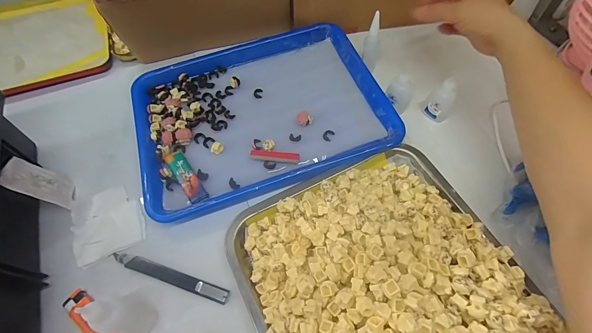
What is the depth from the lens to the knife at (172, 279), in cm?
33.6
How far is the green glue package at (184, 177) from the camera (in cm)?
38.3
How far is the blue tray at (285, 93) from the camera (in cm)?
43.0
